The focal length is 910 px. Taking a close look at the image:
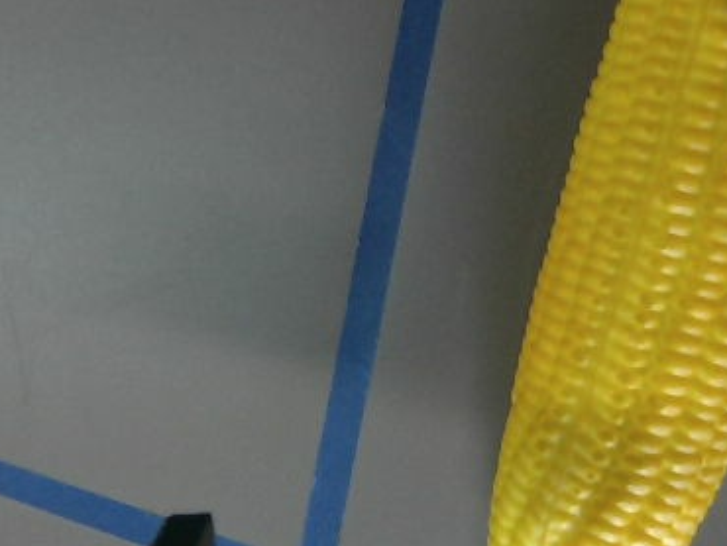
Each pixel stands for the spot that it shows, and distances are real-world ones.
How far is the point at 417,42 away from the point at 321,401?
94 millimetres

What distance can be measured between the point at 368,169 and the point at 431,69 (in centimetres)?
2.9

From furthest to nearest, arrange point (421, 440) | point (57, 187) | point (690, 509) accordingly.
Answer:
point (57, 187) → point (421, 440) → point (690, 509)

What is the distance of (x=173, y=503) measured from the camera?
25.3 centimetres

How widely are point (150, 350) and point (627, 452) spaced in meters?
0.134

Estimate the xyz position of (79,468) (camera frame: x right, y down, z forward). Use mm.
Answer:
(-78, 54, 261)

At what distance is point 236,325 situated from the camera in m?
0.242

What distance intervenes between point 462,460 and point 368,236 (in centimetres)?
6.0

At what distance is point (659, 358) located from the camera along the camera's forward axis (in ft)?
0.550

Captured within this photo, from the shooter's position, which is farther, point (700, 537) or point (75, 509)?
point (75, 509)

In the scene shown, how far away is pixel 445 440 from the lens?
0.228 m

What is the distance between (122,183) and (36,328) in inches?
1.94

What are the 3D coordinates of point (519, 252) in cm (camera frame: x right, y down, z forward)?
(3.8, -0.5, 21.7)

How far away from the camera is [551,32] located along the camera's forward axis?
0.209 m

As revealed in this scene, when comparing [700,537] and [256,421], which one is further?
[256,421]

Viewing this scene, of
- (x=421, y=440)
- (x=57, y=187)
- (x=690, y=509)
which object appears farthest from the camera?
(x=57, y=187)

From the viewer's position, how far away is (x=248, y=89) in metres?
0.234

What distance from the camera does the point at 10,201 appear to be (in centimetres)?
26.0

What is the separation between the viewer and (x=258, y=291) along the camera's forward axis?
239mm

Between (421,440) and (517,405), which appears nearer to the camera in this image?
(517,405)

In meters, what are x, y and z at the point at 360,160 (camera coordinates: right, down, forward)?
(-0.001, -0.028, 0.227)

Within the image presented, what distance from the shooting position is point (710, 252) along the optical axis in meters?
0.162
